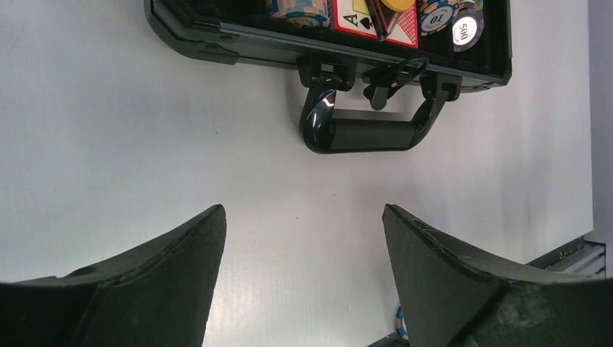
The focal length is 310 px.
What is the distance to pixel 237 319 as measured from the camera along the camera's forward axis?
0.204 metres

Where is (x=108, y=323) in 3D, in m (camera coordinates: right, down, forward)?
(-0.040, 0.030, 0.062)

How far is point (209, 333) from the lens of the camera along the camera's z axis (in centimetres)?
19.4

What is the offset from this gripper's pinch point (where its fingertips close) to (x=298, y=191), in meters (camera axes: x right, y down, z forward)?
(-0.005, -0.006, 0.080)

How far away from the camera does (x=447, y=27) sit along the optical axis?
0.957 feet

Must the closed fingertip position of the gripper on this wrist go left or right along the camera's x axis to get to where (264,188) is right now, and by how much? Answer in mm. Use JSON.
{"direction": "left", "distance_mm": 28}

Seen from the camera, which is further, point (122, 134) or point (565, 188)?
point (565, 188)

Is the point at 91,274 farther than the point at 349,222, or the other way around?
the point at 349,222

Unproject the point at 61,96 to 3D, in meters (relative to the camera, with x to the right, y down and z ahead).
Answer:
(-0.124, -0.039, 0.154)

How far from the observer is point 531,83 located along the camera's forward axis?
44.3 cm

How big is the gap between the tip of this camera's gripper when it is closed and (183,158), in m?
0.086

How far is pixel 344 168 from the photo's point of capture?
253 mm

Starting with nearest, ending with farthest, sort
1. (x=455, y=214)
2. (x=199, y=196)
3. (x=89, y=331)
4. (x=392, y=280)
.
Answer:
(x=89, y=331)
(x=199, y=196)
(x=392, y=280)
(x=455, y=214)

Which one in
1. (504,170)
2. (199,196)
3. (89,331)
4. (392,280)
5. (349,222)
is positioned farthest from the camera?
(504,170)

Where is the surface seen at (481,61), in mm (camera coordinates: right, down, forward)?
(174, -114, 310)

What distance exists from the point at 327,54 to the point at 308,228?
0.123m

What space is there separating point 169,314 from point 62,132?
123 millimetres

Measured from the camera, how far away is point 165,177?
180mm

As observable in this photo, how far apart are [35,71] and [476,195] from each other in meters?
0.401

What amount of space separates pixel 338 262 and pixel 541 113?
0.420m

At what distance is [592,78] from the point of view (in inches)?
23.82

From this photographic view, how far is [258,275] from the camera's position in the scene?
8.36 inches

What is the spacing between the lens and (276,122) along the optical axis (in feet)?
0.721

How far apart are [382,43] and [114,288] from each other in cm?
22.4

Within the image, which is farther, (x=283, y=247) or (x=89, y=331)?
(x=283, y=247)

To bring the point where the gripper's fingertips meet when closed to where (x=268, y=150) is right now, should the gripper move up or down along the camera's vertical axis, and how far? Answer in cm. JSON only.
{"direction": "up", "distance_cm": 3.4}

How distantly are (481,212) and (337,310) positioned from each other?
22.8cm
